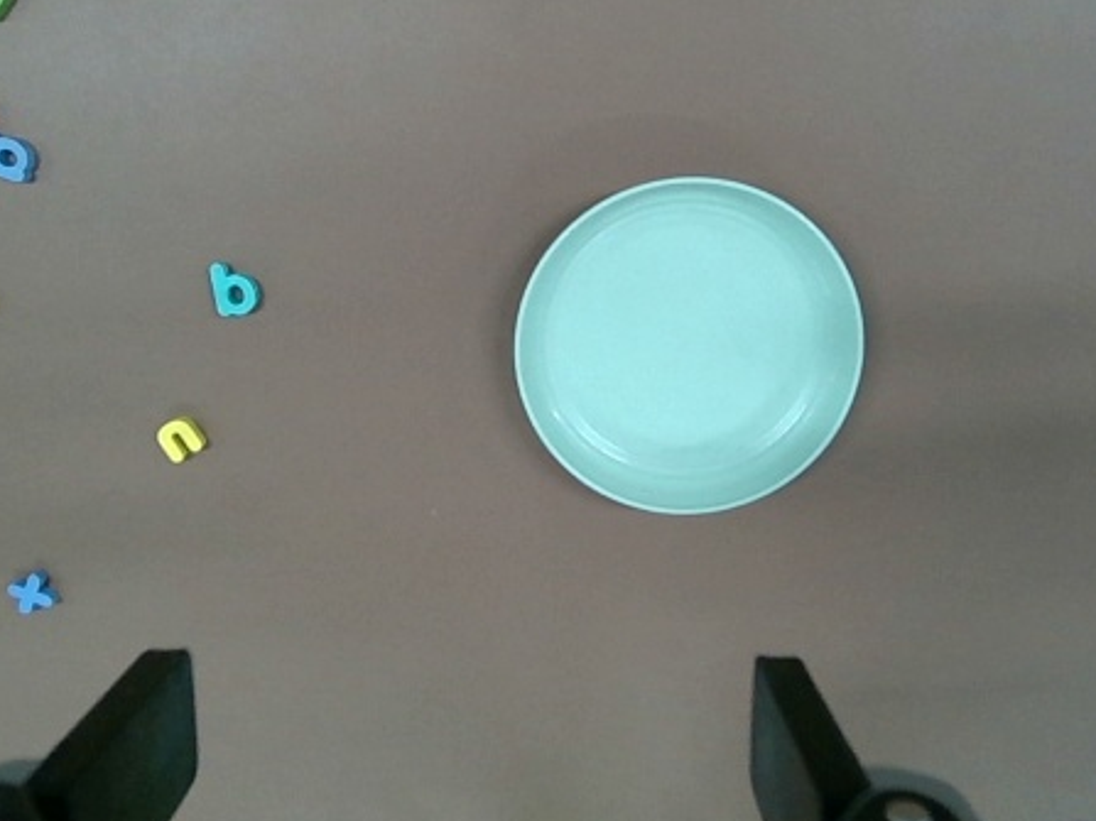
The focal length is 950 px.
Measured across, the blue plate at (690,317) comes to 0.197 m.
